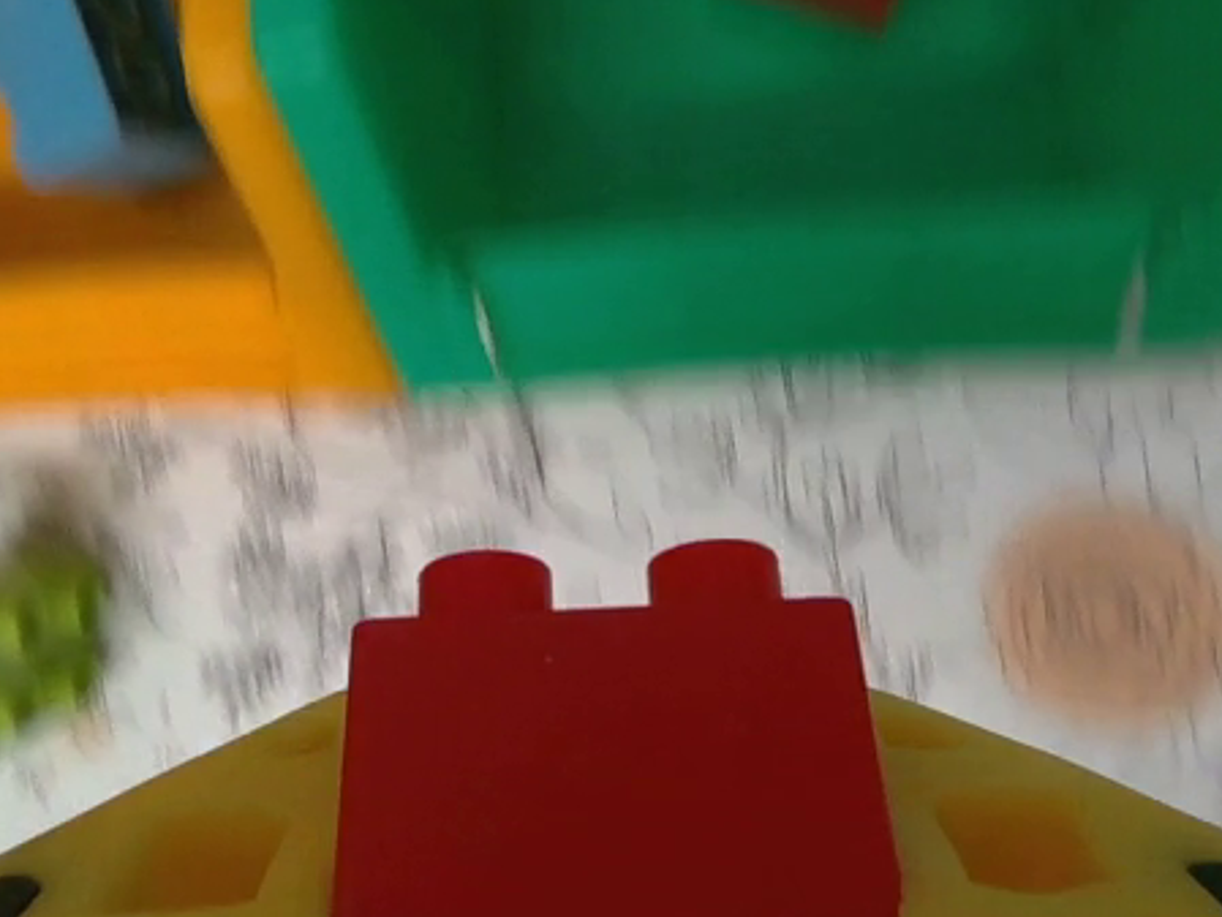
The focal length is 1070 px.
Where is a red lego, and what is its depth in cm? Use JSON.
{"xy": [583, 790], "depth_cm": 5.9}
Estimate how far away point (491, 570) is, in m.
0.07
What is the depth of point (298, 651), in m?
0.20
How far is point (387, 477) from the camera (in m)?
0.20
